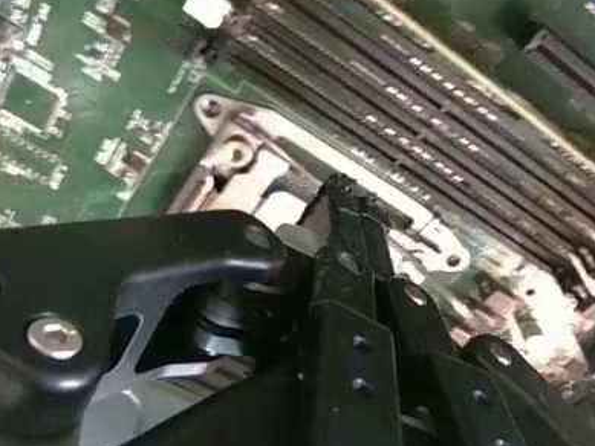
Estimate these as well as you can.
Q1. Quick one: depth of the point at 373,61?
a: 167 millimeters b: 100 millimeters
A1. a

Q2. What is the distance between the camera and the point at 11,210?
a: 138 millimeters b: 202 millimeters c: 95 millimeters d: 65 millimeters
A2. b

Q3. Depth of the point at 39,31 from the viewer?
a: 169 millimeters b: 51 millimeters c: 76 millimeters d: 114 millimeters
A3. a

Q4. Identify whichever of the point at 80,420 and the point at 424,20 lies farther from the camera.
a: the point at 80,420 b: the point at 424,20
A4. b

